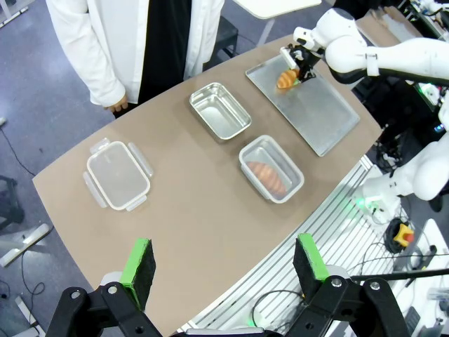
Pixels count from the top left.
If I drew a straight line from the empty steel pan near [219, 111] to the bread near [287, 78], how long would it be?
Somewhere around 0.292 m.

